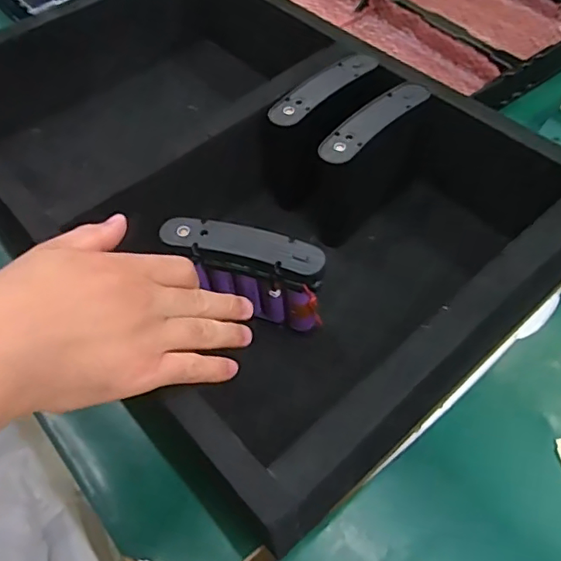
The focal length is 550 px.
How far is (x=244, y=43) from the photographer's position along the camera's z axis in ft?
2.123

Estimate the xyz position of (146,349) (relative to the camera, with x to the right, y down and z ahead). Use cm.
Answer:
(-7.4, 3.8, 30.1)

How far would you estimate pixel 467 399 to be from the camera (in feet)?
1.430

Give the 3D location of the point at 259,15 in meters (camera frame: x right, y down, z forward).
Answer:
(-0.023, -0.299, 0.623)

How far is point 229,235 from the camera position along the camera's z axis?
40.1 cm

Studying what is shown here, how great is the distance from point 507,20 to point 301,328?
56.9 centimetres

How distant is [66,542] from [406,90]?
28.64 inches

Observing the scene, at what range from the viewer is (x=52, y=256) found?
30.6 centimetres

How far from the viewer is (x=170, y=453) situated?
1.409 ft

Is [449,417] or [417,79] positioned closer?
[449,417]

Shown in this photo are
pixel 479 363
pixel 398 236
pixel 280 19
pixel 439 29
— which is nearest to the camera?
pixel 479 363

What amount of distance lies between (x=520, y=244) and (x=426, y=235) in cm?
14.7

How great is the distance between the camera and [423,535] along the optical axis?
38.7 centimetres

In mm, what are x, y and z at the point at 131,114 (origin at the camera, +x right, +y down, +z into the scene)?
(-172, -191, 633)

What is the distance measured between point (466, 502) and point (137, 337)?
0.266 metres

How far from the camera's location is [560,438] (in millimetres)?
417

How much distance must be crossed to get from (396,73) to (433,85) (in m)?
0.036

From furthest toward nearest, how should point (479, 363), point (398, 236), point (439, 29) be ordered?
point (439, 29)
point (398, 236)
point (479, 363)

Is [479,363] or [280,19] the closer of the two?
[479,363]

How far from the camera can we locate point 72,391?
0.274m

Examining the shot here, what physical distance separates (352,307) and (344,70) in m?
0.214

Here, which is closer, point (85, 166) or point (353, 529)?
point (353, 529)

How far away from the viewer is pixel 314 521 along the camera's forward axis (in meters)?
0.393
